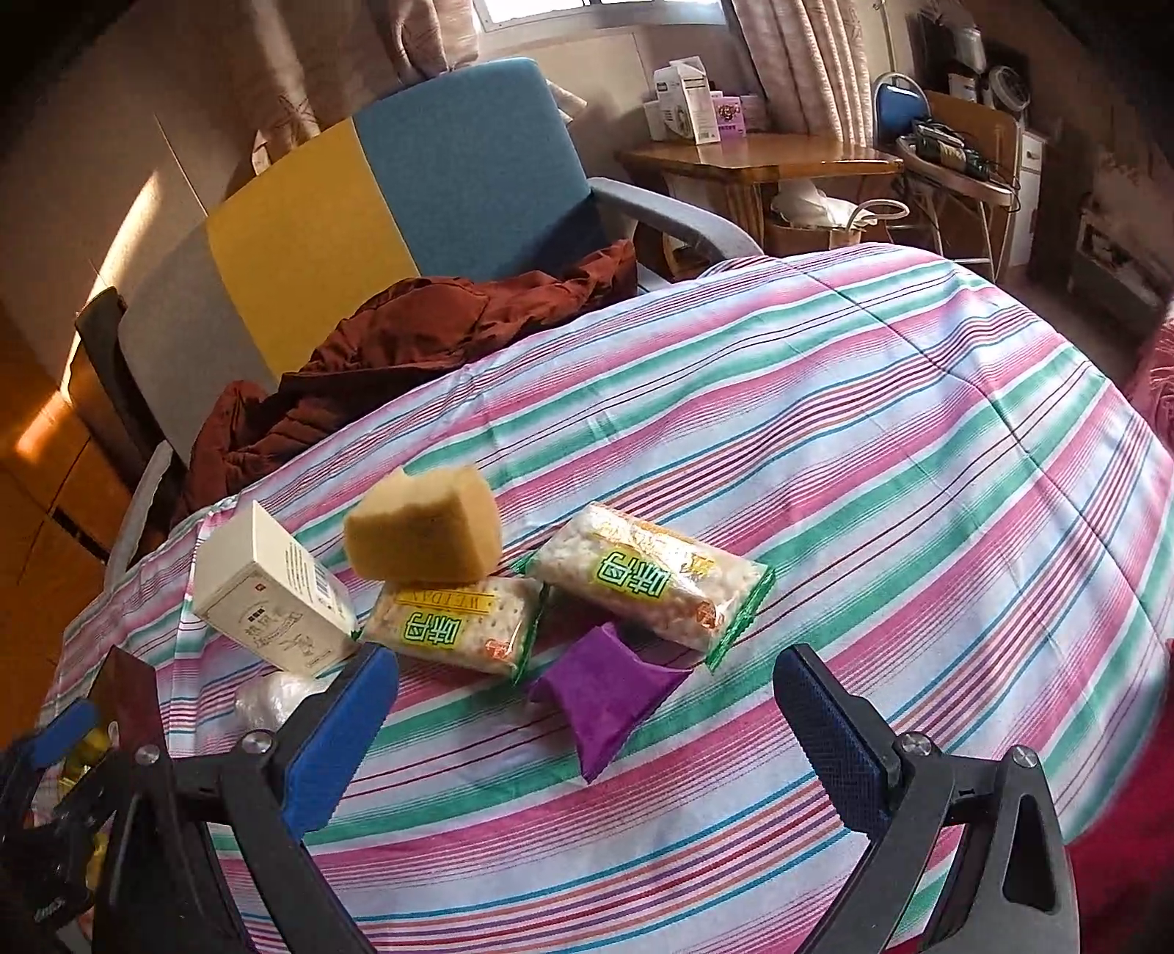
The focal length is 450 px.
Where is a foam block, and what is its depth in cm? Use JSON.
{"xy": [434, 525], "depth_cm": 20.9}
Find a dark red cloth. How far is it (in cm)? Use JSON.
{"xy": [417, 329], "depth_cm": 45.2}
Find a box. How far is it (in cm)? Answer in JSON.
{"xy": [258, 584], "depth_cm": 17.2}
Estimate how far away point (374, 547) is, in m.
0.219
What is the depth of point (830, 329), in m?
0.300
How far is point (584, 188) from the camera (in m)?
0.720
